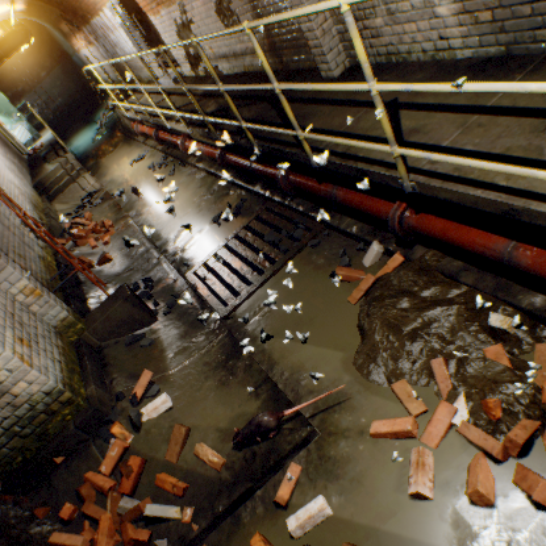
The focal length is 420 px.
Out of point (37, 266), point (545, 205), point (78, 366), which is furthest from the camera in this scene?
point (37, 266)

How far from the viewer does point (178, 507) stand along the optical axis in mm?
3168

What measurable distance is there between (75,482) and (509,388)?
3654mm

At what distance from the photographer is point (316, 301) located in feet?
14.2

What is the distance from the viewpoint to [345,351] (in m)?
3.69

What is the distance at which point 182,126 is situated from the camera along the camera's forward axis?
764 cm

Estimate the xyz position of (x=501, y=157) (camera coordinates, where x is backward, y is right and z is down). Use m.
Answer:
(-2.94, 1.46, -0.72)

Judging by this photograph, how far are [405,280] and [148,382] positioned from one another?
8.44 ft

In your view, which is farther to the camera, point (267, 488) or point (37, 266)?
point (37, 266)

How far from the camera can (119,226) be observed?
27.7 ft

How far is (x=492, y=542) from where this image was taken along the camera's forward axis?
7.37 ft

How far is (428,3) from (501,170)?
2.31m

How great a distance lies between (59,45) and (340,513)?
2639cm

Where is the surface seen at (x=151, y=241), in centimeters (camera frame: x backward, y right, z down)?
(-750, -218, -52)

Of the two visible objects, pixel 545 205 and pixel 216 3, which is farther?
pixel 216 3

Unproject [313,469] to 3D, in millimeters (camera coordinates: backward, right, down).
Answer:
(-3035, 303, 1488)

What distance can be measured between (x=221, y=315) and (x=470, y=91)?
3.34 meters

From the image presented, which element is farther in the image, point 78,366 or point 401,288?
point 78,366

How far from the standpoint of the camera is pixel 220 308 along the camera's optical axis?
498 centimetres

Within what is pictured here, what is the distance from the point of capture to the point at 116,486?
3.49 m

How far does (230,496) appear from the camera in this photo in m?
3.05

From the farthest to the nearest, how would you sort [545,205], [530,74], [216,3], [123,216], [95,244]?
1. [123,216]
2. [95,244]
3. [216,3]
4. [530,74]
5. [545,205]

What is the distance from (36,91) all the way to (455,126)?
2605 cm
